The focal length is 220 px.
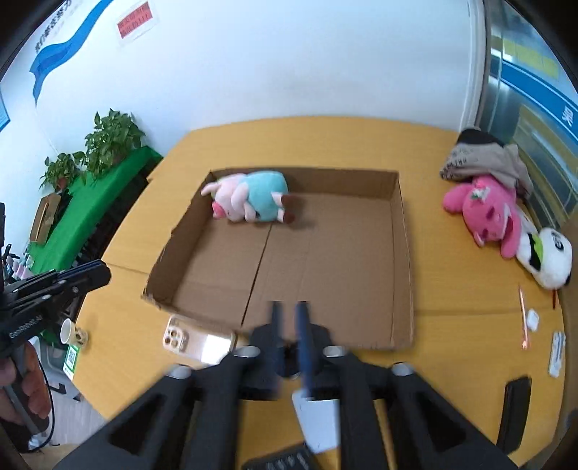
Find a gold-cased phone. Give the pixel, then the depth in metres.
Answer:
[195,342], 0.379 metres

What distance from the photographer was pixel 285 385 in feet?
1.03

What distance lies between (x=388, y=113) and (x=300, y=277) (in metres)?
0.83

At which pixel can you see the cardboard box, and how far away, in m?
(403,253), 0.347 m

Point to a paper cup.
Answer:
[68, 331]

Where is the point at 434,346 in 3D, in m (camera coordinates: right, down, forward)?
(0.262, 0.170, 0.299)

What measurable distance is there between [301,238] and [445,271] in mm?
320

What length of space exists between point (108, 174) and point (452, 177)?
1.67 m

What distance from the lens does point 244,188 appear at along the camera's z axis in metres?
0.44

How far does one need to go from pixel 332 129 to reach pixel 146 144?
113.2cm

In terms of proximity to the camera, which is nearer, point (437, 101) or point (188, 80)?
point (437, 101)

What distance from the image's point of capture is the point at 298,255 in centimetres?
44.7

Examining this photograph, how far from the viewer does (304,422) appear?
0.26 metres

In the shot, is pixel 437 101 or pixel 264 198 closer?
pixel 264 198

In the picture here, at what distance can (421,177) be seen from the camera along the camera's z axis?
53.5cm

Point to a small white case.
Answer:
[531,318]

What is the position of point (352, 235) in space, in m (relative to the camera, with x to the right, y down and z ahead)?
(0.140, -0.029, 0.452)

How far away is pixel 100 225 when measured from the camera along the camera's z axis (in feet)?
3.32

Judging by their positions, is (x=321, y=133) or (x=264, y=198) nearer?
(x=264, y=198)

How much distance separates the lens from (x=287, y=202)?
0.43m

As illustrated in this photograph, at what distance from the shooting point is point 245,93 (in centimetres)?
80.1
